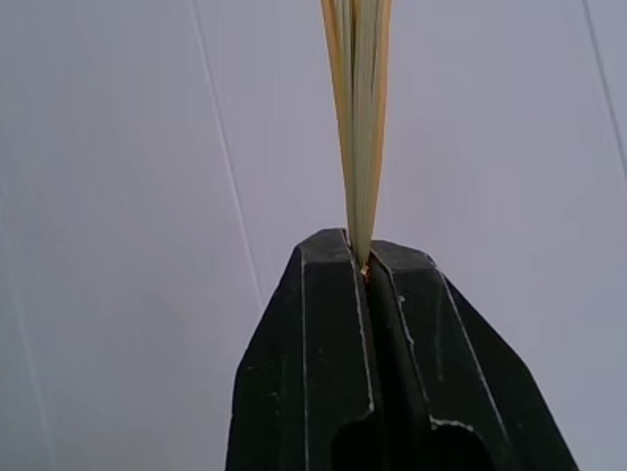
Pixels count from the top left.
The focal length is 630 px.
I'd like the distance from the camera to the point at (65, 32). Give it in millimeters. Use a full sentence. Seen from the camera, the point at (65, 32) lies at a depth of 745 millimeters.
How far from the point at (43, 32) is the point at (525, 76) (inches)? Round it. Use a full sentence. In the real scene, the point at (525, 76) and the point at (43, 32) are separated by 23 inches, point to point.
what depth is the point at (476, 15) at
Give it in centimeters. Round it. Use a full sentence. From where the picture was taken, the point at (476, 15) is about 58 centimeters away.
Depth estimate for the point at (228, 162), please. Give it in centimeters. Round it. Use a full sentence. Relative to the camera, the point at (228, 162) sits at a depth of 69 centimeters.
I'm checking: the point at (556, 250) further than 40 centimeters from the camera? Yes.
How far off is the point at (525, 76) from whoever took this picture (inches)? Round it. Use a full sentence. From where the picture was taken, the point at (525, 76) is about 23 inches away.
